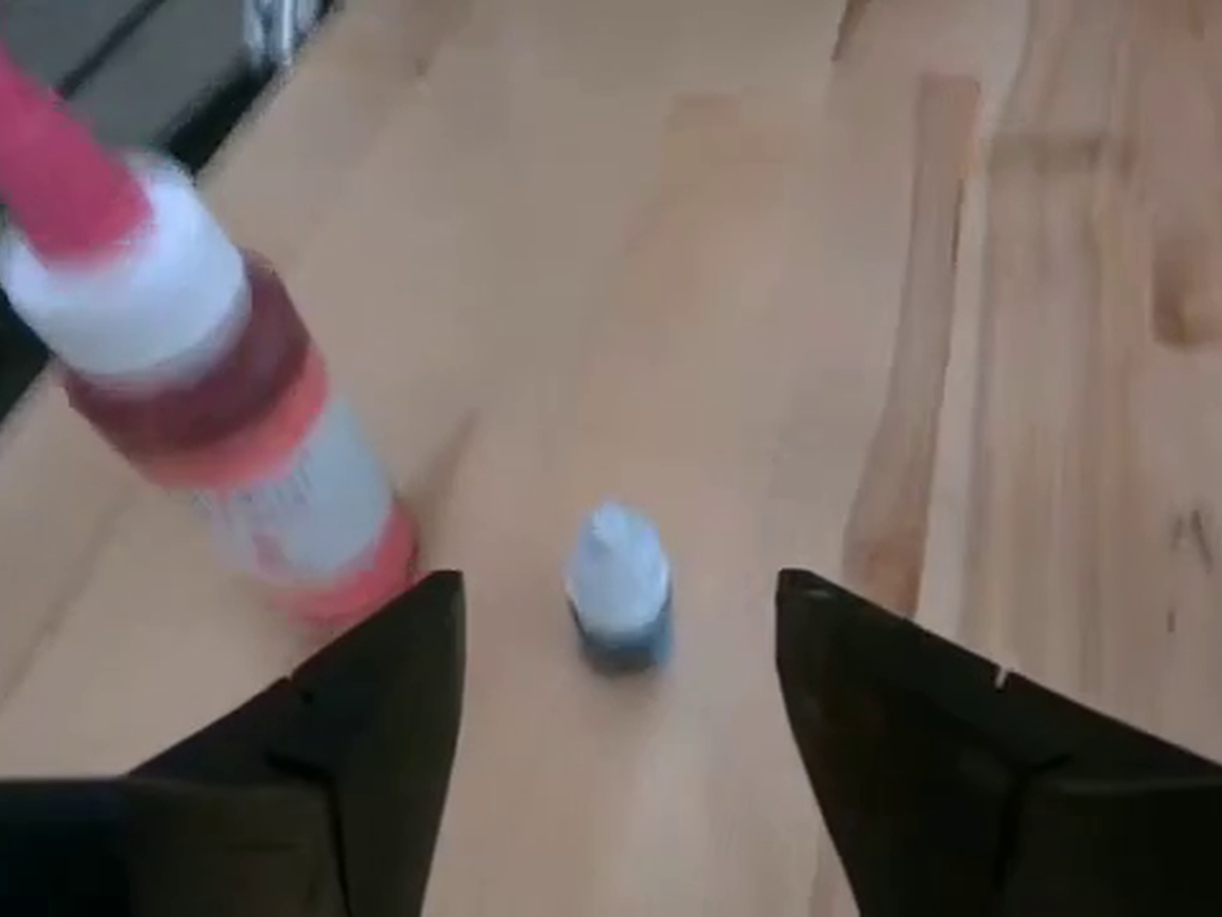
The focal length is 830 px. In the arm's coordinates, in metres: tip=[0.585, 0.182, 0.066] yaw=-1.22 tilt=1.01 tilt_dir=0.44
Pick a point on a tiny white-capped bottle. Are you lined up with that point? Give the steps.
Tiny white-capped bottle: pixel (617, 592)
Going straight down, the gripper lands at: (651, 740)
Offset right in the image ≈ -0.003 m
Offset up in the image ≈ 0.012 m
Image right, in the arm's axes = (cos(yaw), sin(yaw)) = (cos(-1.22), sin(-1.22)) = (0.344, -0.939)
Image up, in the arm's axes = (-sin(yaw), cos(yaw)) = (0.939, 0.344)
Move = offset right × image right + offset up × image up = -0.003 × (0.344, -0.939) + 0.012 × (0.939, 0.344) = (0.010, 0.007) m
Target = tip + move = (0.585, 0.182) + (0.010, 0.007) = (0.595, 0.189) m
Distance to move = √(0.010² + 0.007²) = 0.012 m
Lined up (within 0.02 m)? 0.012 < 0.02, so yes
